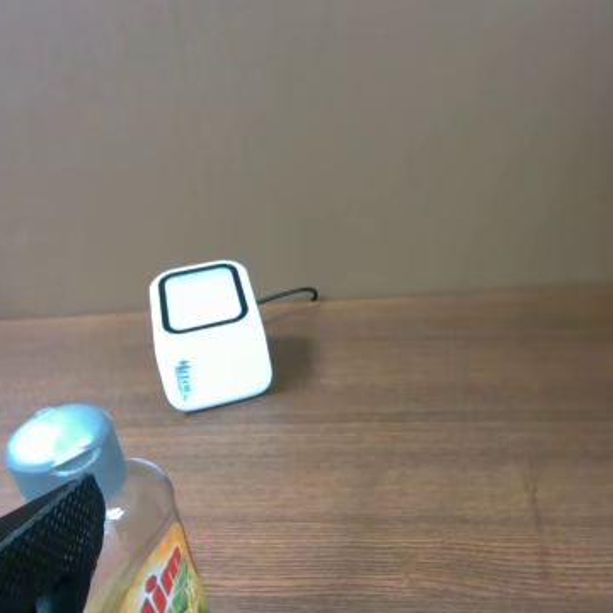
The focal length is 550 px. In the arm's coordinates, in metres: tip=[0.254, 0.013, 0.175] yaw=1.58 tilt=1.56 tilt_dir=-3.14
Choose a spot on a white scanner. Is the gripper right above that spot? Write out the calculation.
White scanner: pixel (213, 360)
Where the gripper would land: below the image
Gap right in the image ≈ -0.140 m
Gap up in the image ≈ 0.317 m
Image right, in the arm's axes = (cos(yaw), sin(yaw)) = (cos(1.58), sin(1.58)) = (-0.009, 1.000)
Image up, in the arm's axes = (-sin(yaw), cos(yaw)) = (-1.000, -0.009)
Move = gap right * image right + gap up * image up = -0.140 * (-0.009, 1.000) + 0.317 * (-1.000, -0.009) = (-0.316, -0.143) m
New position = tip + move = (0.254, 0.013) + (-0.316, -0.143) = (-0.062, -0.130) m
Length of the move = sqrt((-0.316)^2 + (-0.143)^2) = 0.347 m
Lined up (within 0.02 m)? 0.347 >= 0.02, so no
